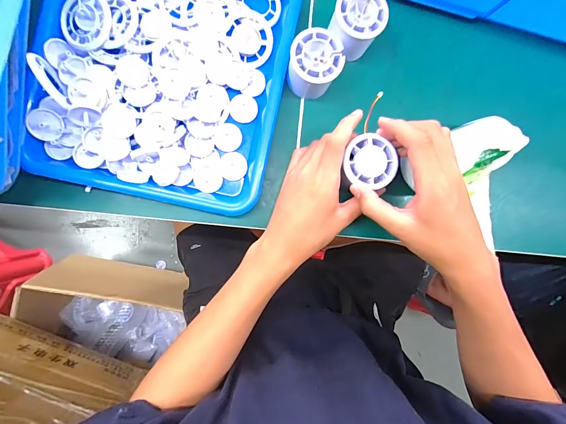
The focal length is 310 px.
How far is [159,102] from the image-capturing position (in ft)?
1.065

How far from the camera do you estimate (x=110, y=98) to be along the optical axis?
0.315 metres

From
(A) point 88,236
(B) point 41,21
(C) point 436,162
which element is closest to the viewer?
(C) point 436,162

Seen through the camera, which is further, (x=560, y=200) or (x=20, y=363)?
(x=20, y=363)

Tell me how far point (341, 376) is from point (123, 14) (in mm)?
430

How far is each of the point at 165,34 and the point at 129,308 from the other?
747mm

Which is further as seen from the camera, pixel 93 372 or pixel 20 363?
pixel 93 372

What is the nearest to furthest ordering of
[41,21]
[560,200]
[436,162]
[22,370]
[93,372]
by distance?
[436,162]
[41,21]
[560,200]
[22,370]
[93,372]

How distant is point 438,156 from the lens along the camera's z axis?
26.3cm

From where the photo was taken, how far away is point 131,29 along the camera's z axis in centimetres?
32.1

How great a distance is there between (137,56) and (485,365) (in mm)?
481

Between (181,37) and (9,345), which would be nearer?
(181,37)

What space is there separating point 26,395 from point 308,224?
558 mm

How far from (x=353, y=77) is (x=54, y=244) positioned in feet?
3.706

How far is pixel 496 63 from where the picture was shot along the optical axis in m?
0.406

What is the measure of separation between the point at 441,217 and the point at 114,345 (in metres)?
0.925

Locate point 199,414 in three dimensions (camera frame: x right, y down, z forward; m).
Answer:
(-0.077, 0.186, 0.281)

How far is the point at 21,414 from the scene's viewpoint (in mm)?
466

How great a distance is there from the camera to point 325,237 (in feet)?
1.009

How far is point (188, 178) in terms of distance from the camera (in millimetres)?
340

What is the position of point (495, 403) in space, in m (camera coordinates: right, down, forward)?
(0.219, 0.197, 0.314)

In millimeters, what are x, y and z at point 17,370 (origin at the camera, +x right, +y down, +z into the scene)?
(-475, 285, 547)

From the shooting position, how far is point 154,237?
3.606 feet
